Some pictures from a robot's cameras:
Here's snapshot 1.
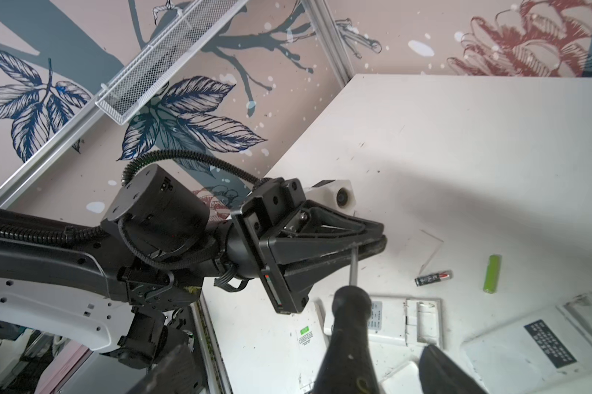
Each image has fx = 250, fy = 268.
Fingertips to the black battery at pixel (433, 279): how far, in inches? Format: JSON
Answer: {"estimate_in": 11}
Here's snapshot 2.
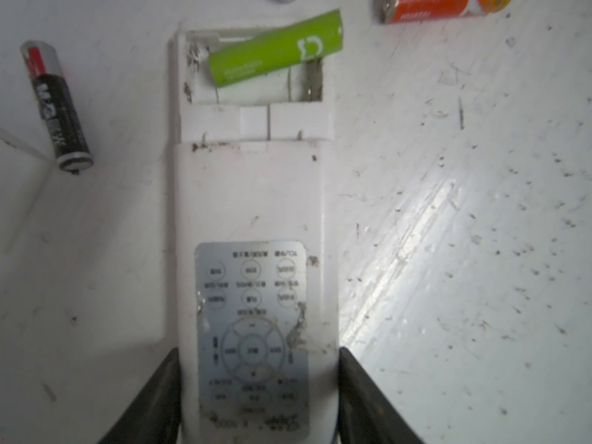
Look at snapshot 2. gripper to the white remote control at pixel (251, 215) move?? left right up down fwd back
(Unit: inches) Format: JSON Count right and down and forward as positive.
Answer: {"right_in": 0, "down_in": -2, "forward_in": 0}
